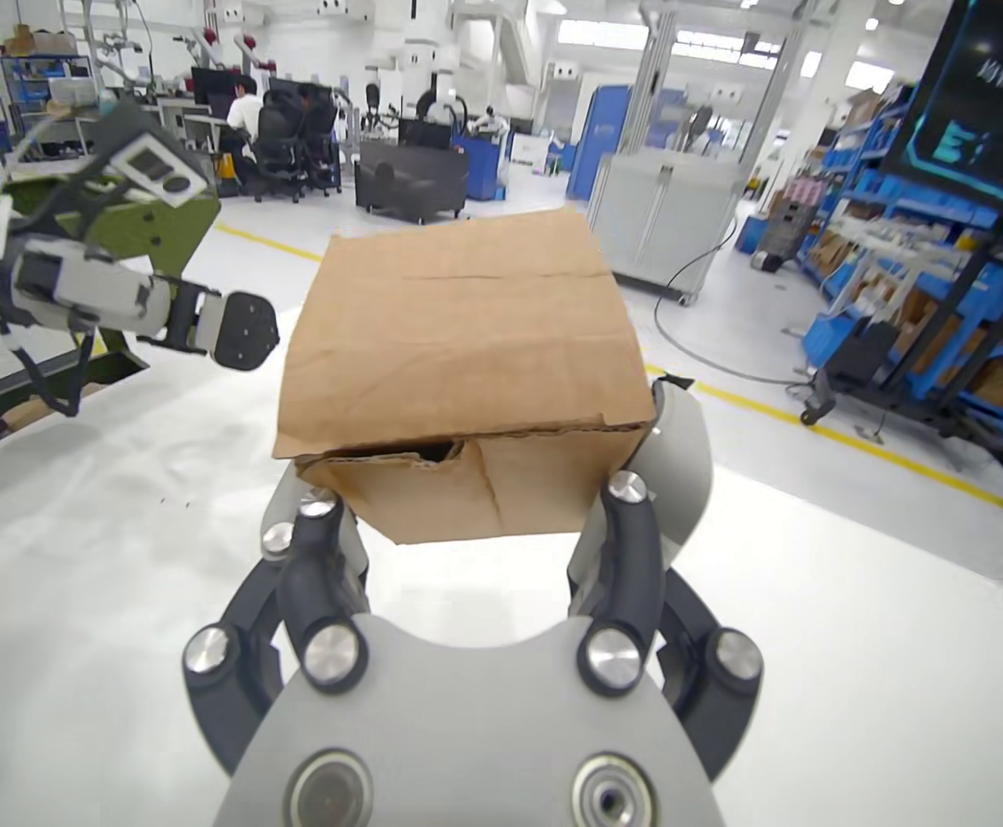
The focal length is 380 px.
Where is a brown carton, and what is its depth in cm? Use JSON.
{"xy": [465, 383], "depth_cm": 8.3}
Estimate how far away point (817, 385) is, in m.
1.763
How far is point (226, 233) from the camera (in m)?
2.905
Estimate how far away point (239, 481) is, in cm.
34.9
